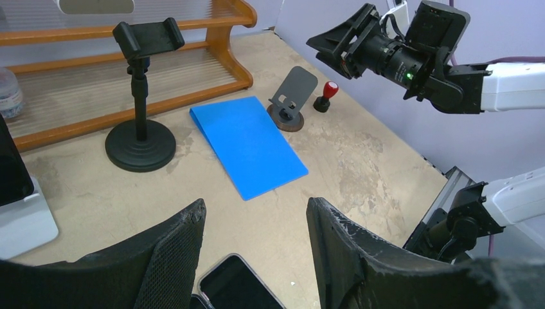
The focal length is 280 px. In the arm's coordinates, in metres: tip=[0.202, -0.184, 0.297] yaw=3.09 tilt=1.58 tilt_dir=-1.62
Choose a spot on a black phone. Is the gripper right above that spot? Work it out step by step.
Black phone: at (16, 181)
Where the gripper would land: below the picture
Gap right in the picture: about -0.243 m
Gap up in the picture: about 0.112 m
Picture right, in the arm's axes = (cos(yaw), sin(yaw)) = (cos(3.09), sin(3.09)) = (-0.999, 0.052)
Picture up, in the arm's axes = (-sin(yaw), cos(yaw)) = (-0.052, -0.999)
Move = gap right * picture right + gap up * picture up = -0.243 * (-0.999, 0.052) + 0.112 * (-0.052, -0.999) = (0.237, -0.125) m
Goal = tip + move = (0.202, -0.184) + (0.237, -0.125) = (0.439, -0.309) m
Length of the move = sqrt(0.237^2 + (-0.125)^2) = 0.268 m
Lined up (within 0.02 m)? 0.268 >= 0.02, so no
